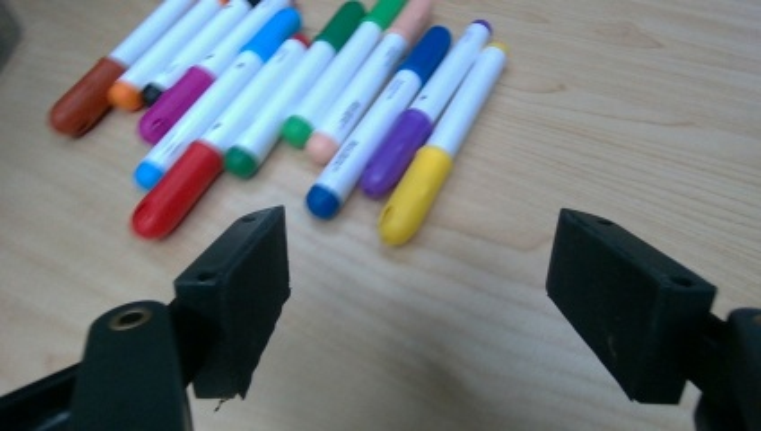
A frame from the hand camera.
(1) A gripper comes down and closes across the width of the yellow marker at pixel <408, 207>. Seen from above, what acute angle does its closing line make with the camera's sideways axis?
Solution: approx. 28°
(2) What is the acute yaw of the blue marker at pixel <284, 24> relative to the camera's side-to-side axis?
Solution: approx. 67°
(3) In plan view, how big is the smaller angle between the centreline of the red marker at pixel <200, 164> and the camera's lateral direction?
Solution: approx. 67°
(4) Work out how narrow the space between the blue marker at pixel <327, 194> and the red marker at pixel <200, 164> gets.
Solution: approx. 4.3cm
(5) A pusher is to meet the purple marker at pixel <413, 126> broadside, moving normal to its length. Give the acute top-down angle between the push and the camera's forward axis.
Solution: approx. 61°
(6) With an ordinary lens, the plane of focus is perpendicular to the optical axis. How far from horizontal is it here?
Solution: approx. 31°
